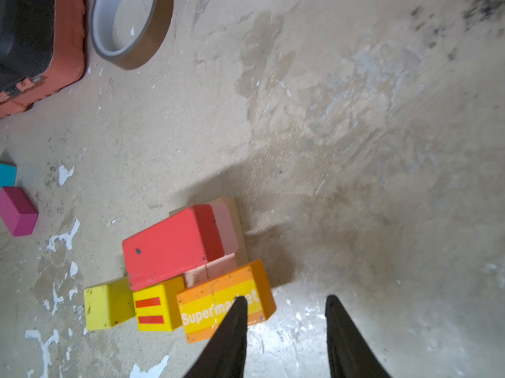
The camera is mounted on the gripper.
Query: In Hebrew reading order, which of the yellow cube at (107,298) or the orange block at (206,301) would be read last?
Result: the yellow cube
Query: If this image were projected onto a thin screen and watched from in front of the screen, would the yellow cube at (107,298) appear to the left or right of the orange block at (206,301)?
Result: left
